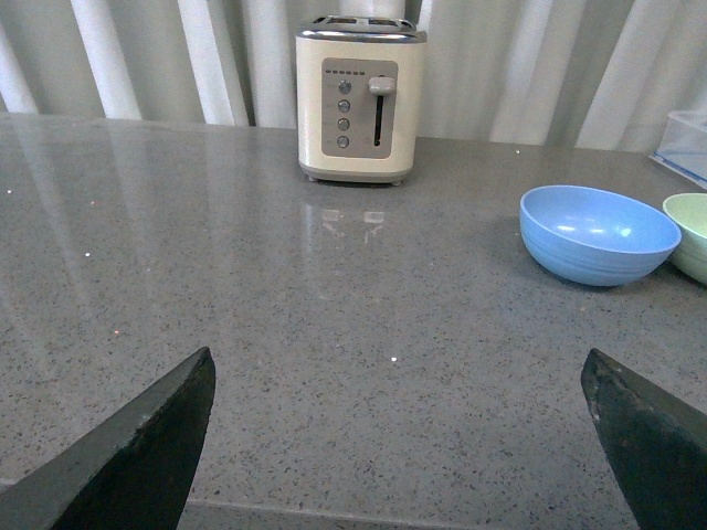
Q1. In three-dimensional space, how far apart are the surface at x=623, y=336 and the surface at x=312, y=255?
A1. 0.273 m

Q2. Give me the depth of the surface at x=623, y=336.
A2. 0.341 m

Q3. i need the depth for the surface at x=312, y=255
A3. 0.426 m

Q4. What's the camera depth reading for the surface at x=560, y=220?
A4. 0.459 m

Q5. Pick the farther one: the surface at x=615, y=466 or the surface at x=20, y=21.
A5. the surface at x=20, y=21

